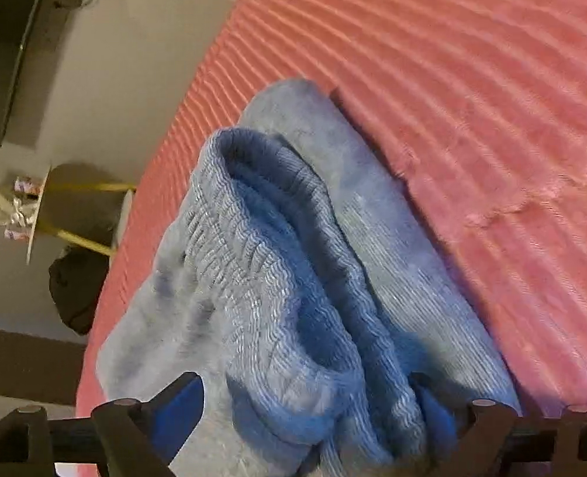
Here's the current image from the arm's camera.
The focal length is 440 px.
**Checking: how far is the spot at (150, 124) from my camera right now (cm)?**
182.5 centimeters

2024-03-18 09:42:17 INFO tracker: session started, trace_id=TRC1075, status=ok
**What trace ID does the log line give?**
TRC1075

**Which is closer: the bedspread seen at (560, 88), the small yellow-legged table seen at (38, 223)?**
the bedspread

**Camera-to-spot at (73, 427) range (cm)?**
7.7 centimeters

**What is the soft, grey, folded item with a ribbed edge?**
A piece of knitted clothing

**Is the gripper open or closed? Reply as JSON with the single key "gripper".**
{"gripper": "open"}

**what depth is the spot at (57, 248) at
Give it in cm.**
215.0 centimeters

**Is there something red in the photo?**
Yes, there is something red in the photo.

